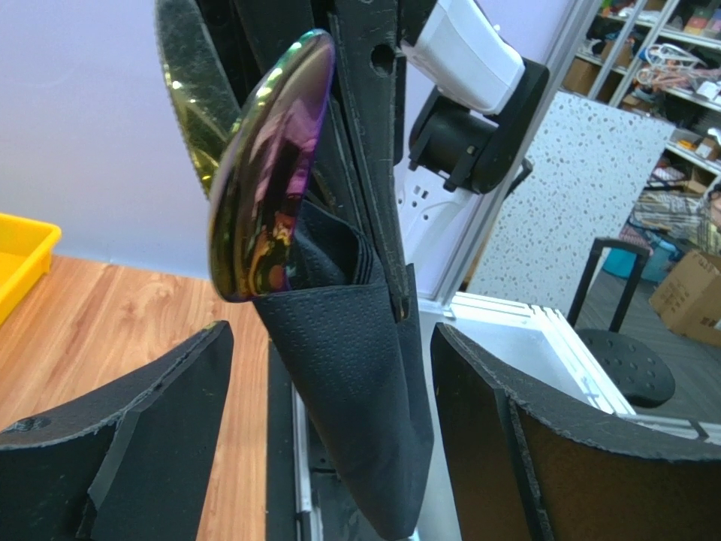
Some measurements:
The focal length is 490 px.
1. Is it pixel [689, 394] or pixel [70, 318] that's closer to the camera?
pixel [70, 318]
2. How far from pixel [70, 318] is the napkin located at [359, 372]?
roughly 0.63 m
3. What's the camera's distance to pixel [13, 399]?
roughly 0.51 m
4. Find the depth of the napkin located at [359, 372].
roughly 0.14 m
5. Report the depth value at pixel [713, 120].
roughly 3.99 m
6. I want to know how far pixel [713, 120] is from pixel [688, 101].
roughly 0.27 m
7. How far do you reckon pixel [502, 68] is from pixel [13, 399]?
roughly 0.60 m
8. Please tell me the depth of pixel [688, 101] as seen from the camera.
roughly 4.14 m
